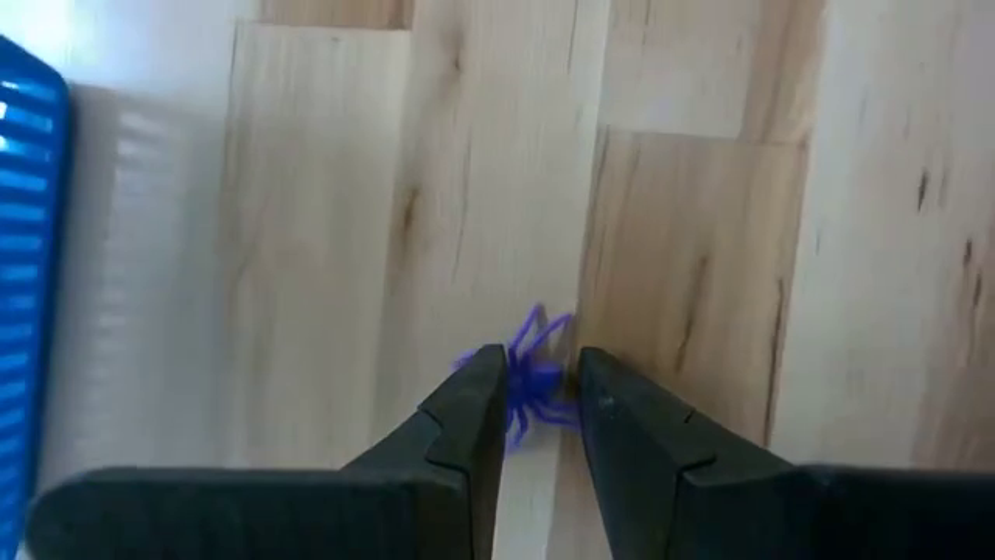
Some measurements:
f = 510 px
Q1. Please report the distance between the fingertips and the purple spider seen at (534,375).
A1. 0.3 cm

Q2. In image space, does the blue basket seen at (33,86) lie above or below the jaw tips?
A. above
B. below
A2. A

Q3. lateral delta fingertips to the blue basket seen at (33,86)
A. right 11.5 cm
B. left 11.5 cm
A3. B

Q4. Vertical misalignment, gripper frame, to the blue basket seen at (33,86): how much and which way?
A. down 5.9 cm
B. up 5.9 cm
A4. B

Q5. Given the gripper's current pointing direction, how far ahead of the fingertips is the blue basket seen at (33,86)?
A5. 2.3 cm

